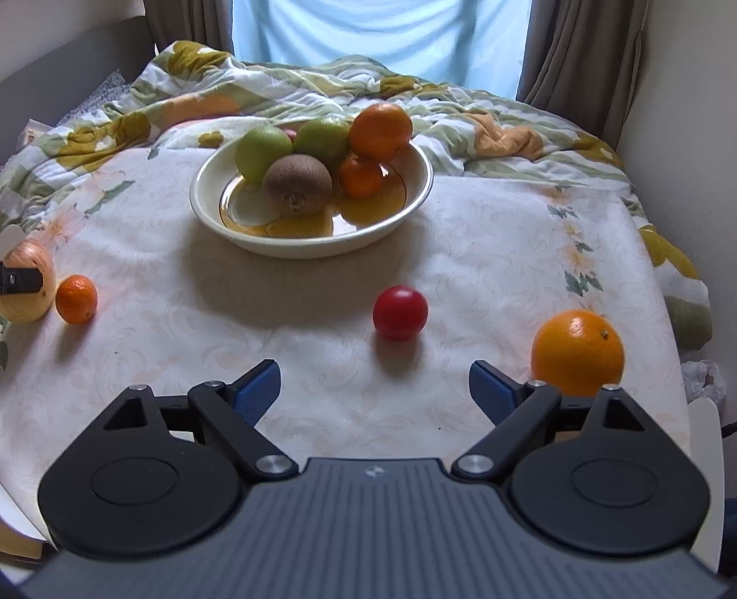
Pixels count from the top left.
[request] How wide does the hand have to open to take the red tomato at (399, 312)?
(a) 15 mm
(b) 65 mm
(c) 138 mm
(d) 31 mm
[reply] (d) 31 mm
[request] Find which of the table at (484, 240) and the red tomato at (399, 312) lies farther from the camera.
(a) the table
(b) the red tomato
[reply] (a) the table
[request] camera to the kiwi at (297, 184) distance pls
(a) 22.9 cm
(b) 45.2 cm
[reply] (a) 22.9 cm
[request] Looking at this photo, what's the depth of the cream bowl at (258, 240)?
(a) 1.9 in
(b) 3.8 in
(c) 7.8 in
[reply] (c) 7.8 in
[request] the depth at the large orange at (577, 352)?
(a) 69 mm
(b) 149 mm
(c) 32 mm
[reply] (b) 149 mm
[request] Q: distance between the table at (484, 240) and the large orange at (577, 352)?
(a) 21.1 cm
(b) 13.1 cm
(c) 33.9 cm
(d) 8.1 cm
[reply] (b) 13.1 cm
